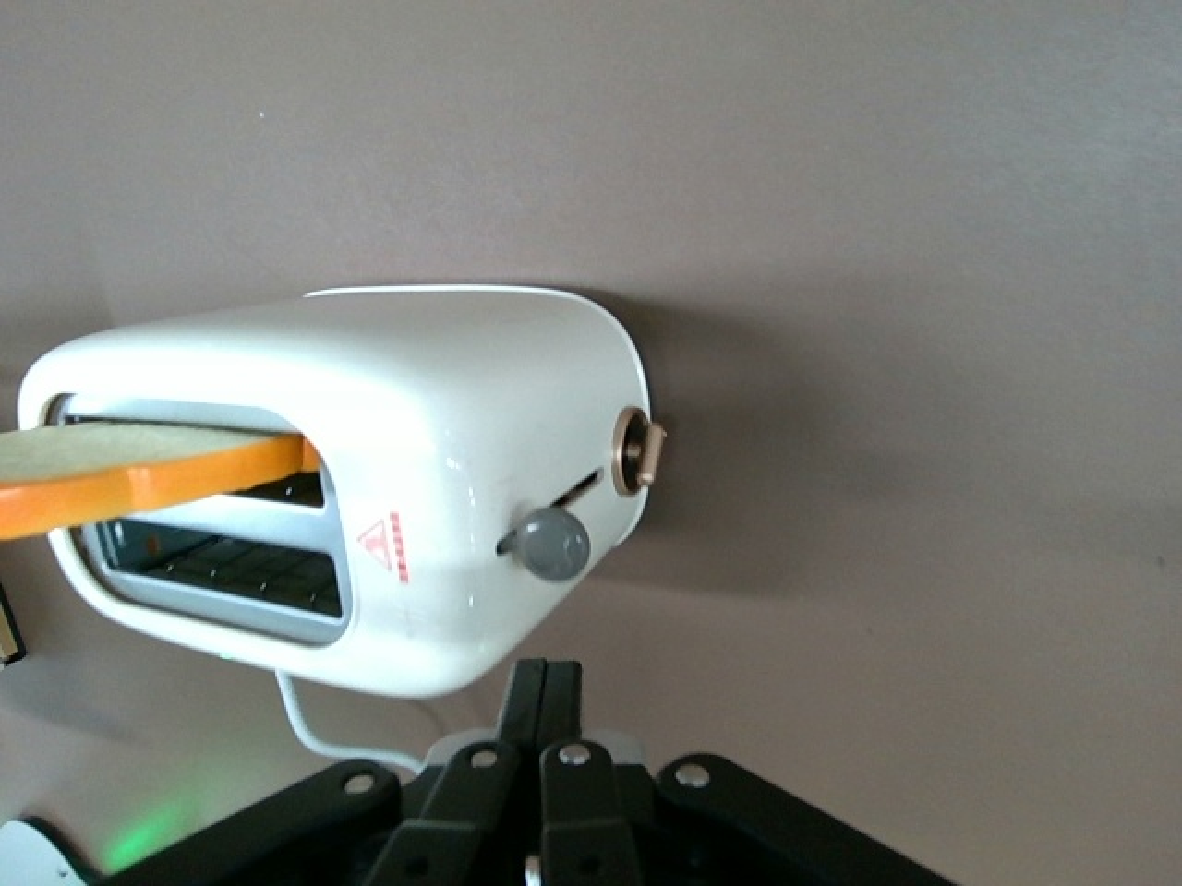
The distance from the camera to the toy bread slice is 190mm.
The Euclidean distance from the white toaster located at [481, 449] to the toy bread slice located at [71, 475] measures 110mm.
